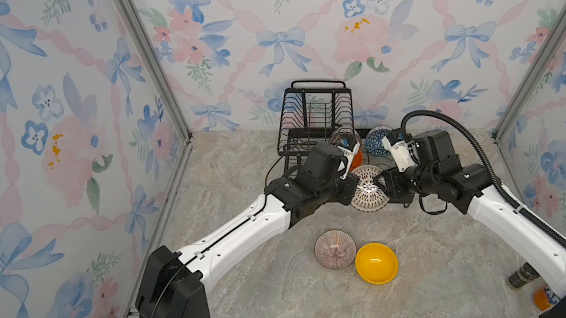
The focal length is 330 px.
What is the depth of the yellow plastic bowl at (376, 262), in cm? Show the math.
Edges: (355, 262), (398, 262)
Physical size ≈ 11.4 cm
Apparent size = 398 - 355 = 43 px
Distance = focal length * physical size / apparent size = 330 * 11.4 / 43 = 87.5 cm
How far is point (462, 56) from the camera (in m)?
1.027
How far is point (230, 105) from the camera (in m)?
1.170
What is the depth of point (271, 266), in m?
0.906
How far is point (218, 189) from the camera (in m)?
1.073
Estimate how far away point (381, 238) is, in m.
0.966
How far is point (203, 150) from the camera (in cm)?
118.3
